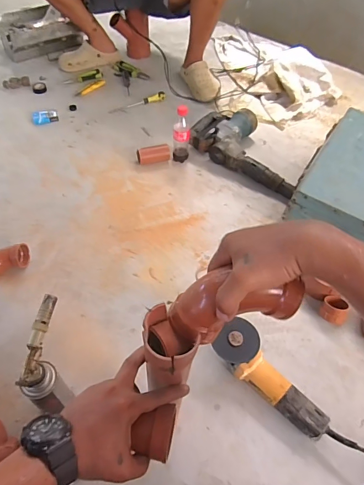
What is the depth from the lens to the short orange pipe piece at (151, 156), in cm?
122.0
